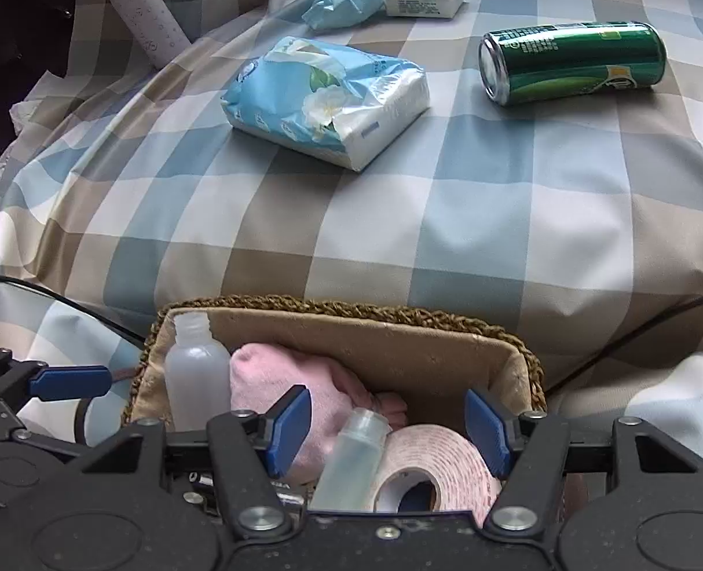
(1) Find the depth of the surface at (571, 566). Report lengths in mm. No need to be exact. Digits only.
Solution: 45
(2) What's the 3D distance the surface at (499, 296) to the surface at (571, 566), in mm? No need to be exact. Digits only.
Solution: 187
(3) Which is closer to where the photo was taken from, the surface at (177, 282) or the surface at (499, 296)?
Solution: surface at (499, 296)
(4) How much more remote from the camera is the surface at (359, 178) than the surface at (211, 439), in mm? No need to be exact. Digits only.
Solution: 187
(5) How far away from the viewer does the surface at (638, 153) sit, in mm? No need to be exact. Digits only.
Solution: 228
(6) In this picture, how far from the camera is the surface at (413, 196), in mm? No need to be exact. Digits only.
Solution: 258
